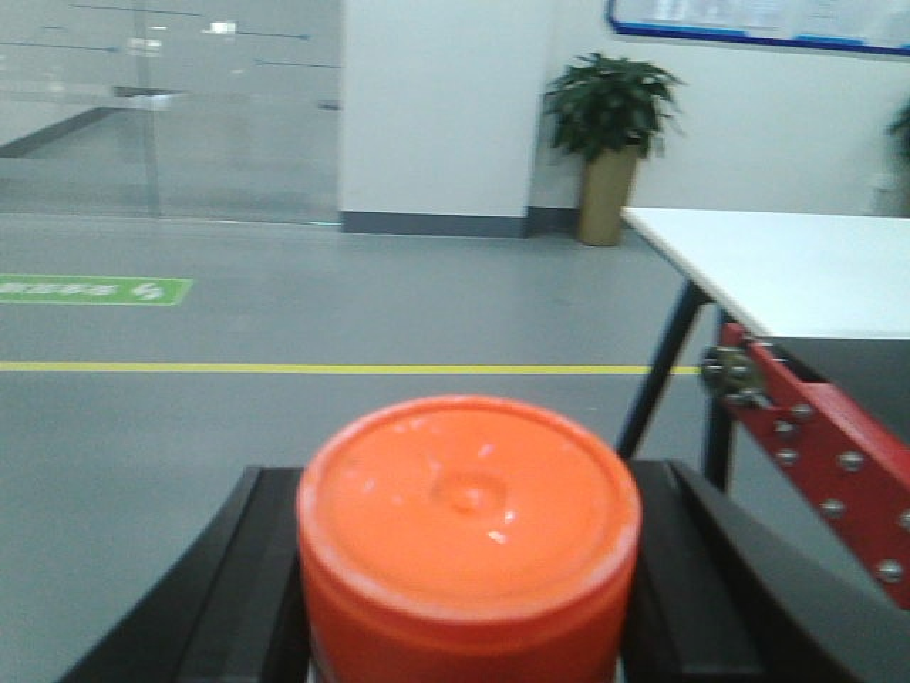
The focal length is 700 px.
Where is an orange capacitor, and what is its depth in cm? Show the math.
Position in the image: (471, 500)
Edge pixels: (297, 539), (640, 539)
Size in the image = 640 − 297 = 343 px
Physical size ≈ 4.2 cm
Depth = focal length × physical size ÷ size in the image = 700 × 4.2 ÷ 343 = 8.6 cm
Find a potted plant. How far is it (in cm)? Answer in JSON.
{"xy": [609, 123], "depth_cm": 356.2}
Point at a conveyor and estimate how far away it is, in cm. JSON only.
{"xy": [833, 447], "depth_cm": 66.7}
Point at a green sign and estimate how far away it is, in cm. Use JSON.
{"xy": [93, 289], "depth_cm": 270.2}
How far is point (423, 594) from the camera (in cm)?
7.7
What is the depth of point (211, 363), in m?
2.238
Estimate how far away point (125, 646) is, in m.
0.072
